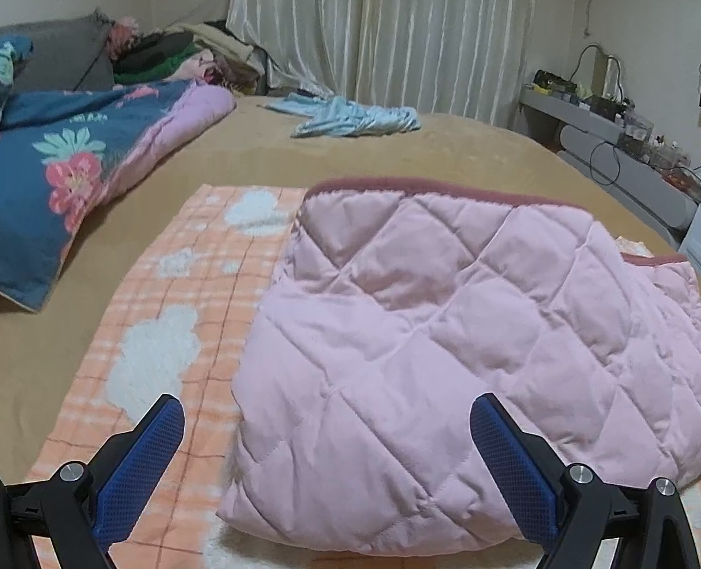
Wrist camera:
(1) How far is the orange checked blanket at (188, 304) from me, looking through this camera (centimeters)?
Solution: 35.9
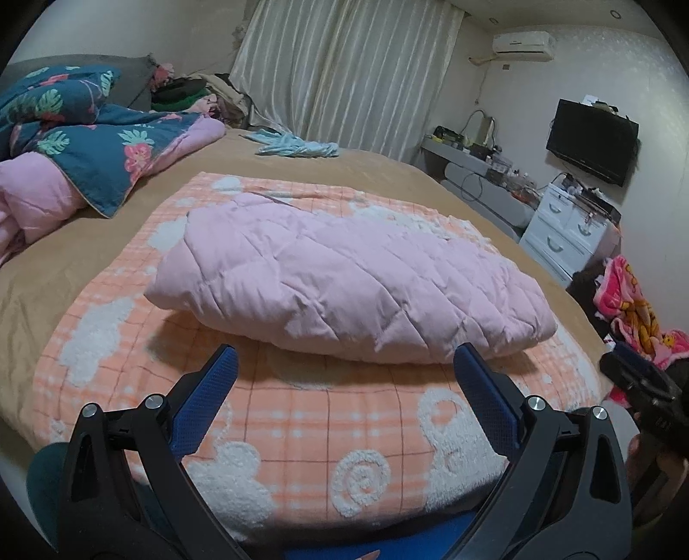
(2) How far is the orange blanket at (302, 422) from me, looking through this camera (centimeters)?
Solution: 23.7
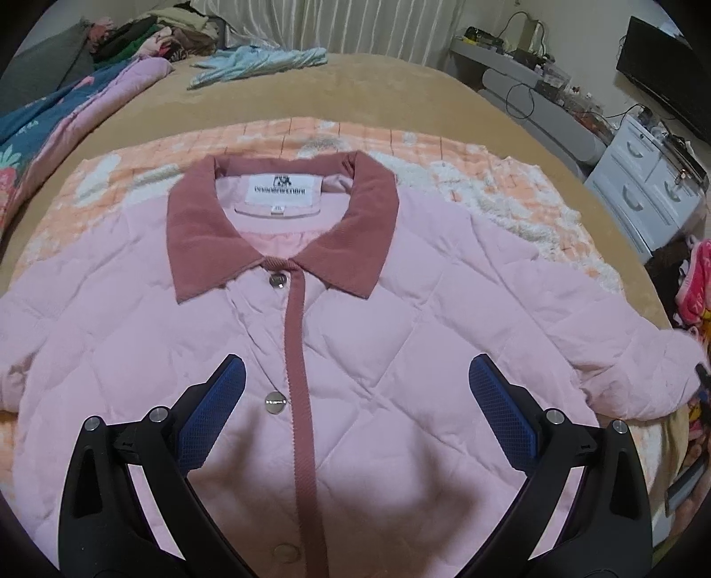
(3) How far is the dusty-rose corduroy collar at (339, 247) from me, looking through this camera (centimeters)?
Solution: 22.4
